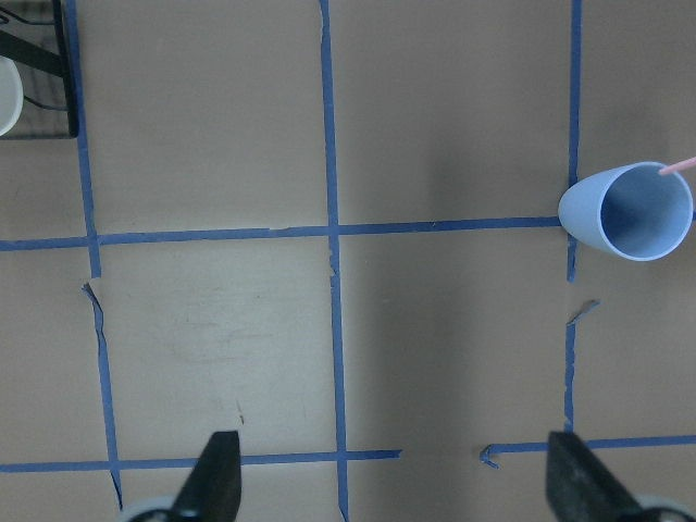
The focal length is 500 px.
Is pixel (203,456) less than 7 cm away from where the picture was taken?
no
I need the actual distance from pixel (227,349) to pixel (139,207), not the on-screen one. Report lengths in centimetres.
~16.7 cm
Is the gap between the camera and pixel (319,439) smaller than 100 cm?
yes
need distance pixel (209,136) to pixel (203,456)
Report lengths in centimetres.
~41.3 cm
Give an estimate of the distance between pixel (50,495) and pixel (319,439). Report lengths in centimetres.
~29.3 cm
